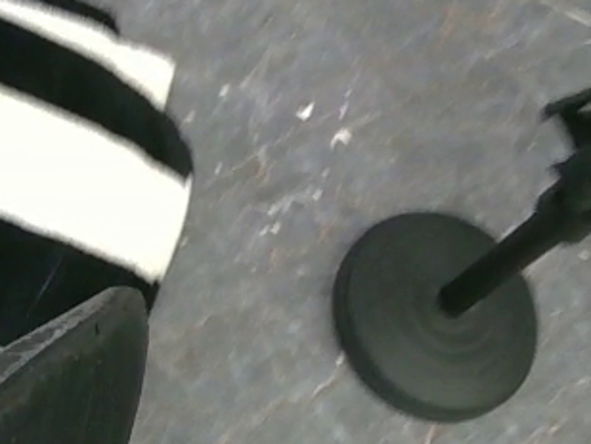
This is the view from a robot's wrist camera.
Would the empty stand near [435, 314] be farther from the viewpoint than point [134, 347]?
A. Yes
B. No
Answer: A. Yes
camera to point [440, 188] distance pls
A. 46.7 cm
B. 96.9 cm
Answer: A. 46.7 cm
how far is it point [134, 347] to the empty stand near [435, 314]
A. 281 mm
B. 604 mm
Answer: A. 281 mm
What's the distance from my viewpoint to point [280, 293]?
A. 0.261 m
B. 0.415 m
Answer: B. 0.415 m
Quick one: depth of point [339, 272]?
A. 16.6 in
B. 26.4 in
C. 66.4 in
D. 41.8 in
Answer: A. 16.6 in
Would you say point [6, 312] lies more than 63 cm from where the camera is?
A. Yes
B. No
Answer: B. No
